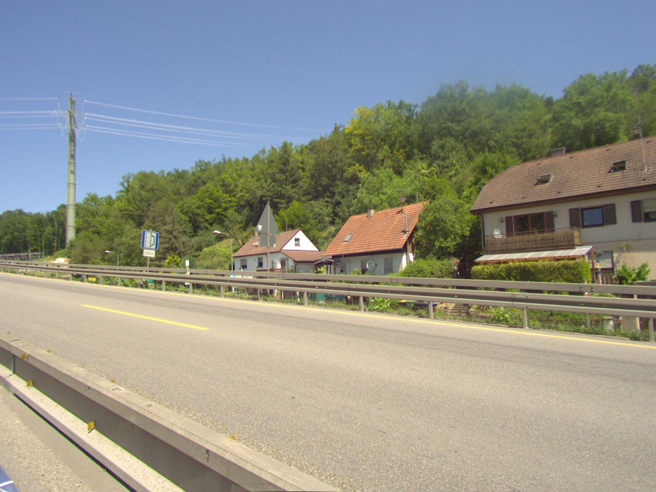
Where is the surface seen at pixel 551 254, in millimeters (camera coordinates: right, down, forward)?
(12929, 503, 24874)

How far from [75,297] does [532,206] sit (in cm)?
2687

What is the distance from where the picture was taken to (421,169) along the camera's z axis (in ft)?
213

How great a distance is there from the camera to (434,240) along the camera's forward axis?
33.7 meters

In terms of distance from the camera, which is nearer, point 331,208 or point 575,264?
point 575,264

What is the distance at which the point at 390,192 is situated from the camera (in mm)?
50993

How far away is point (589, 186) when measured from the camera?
26.4 metres

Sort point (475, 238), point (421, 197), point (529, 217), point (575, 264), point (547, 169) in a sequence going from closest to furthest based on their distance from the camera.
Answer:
point (575, 264) < point (529, 217) < point (547, 169) < point (475, 238) < point (421, 197)

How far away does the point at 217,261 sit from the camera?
6707 centimetres

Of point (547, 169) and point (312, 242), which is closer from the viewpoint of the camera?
point (547, 169)

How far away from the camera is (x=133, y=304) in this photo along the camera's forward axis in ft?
37.9

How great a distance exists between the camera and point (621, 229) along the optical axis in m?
25.1

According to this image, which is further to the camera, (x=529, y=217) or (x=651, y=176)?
(x=529, y=217)

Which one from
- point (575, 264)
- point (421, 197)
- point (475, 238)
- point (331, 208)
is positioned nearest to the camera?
point (575, 264)

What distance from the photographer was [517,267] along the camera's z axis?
25.1 meters

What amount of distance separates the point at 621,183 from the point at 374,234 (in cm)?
1970

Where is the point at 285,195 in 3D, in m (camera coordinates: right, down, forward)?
(-7.57, -8.86, 72.91)

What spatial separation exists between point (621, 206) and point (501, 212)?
262 inches

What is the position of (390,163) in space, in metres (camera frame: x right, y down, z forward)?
(11.17, -14.51, 75.28)

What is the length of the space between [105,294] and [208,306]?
5.68m

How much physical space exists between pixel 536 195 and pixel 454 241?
7413 mm

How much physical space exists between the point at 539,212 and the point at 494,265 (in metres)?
4.43

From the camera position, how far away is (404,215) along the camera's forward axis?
39.8m
